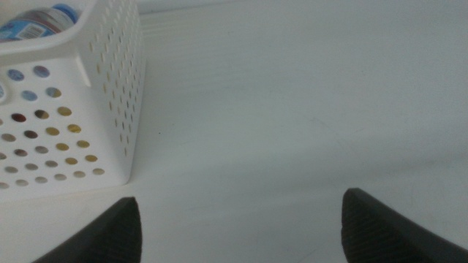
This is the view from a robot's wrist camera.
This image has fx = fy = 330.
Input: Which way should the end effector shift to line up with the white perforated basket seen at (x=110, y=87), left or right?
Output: left
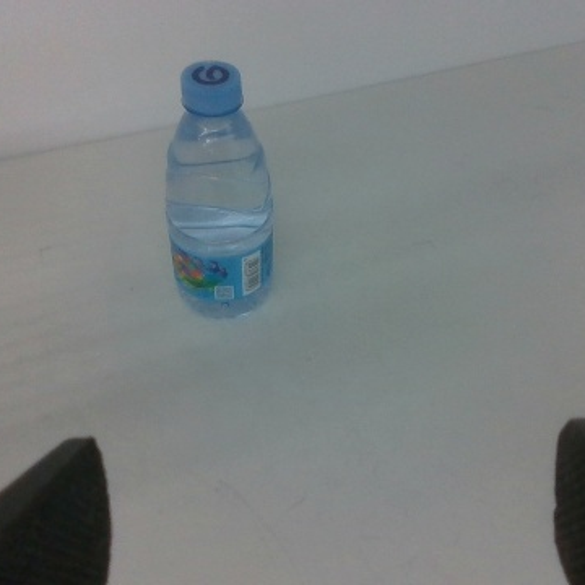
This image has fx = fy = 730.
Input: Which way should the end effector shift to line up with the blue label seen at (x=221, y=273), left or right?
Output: left
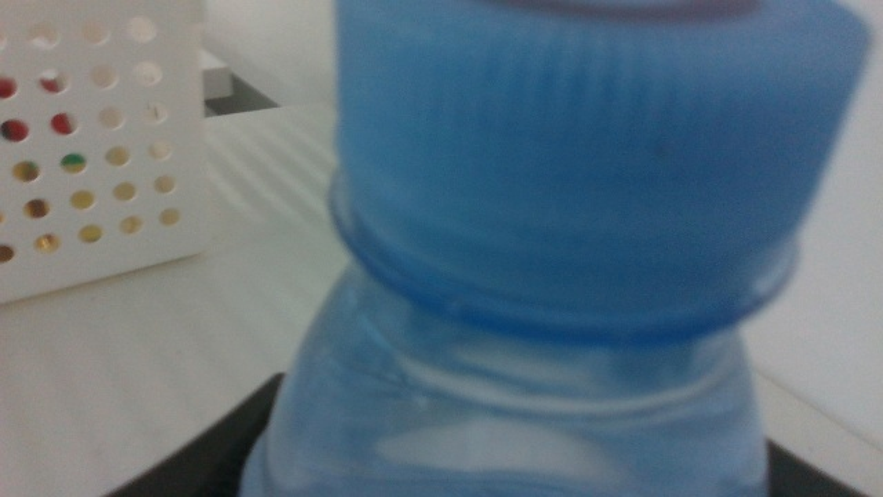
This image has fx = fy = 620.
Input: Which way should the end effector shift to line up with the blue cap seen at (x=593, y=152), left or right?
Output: right
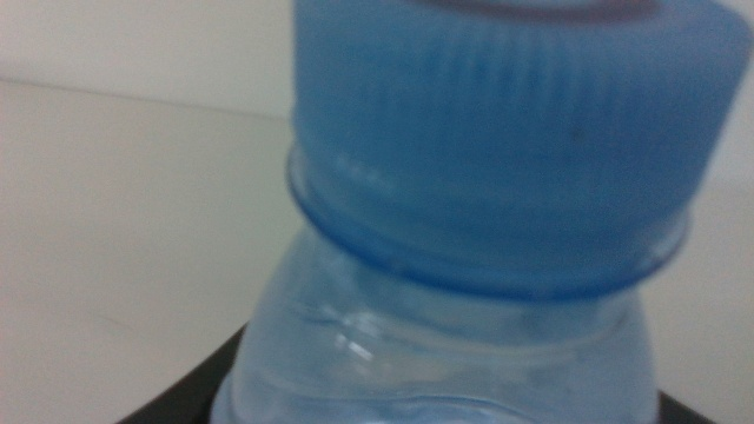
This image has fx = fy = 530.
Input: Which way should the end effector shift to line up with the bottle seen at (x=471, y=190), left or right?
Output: right
